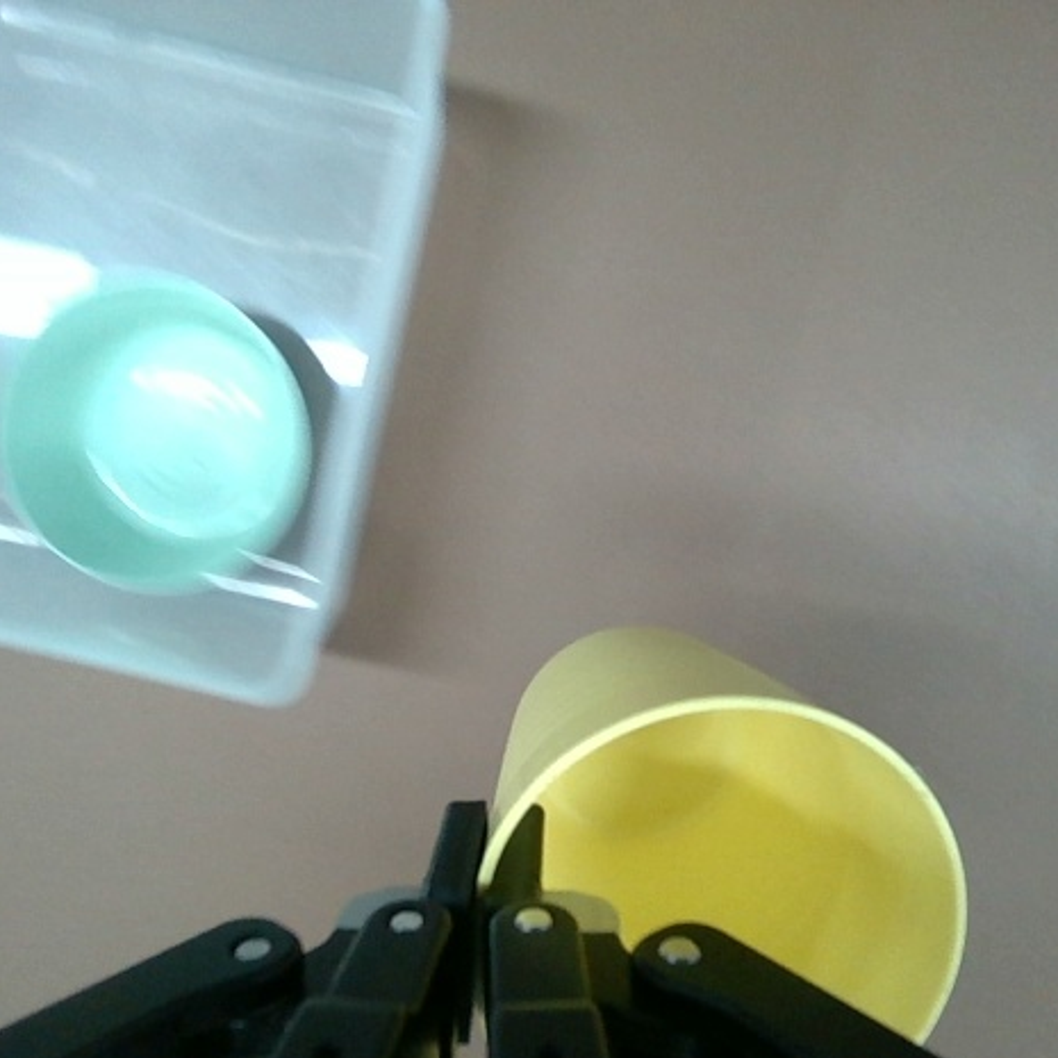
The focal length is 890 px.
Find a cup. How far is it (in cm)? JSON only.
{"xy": [733, 831], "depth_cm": 21.0}
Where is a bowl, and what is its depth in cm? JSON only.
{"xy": [153, 463], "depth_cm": 38.0}
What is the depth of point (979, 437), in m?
0.386
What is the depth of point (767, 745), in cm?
21.9
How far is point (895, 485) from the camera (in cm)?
38.8
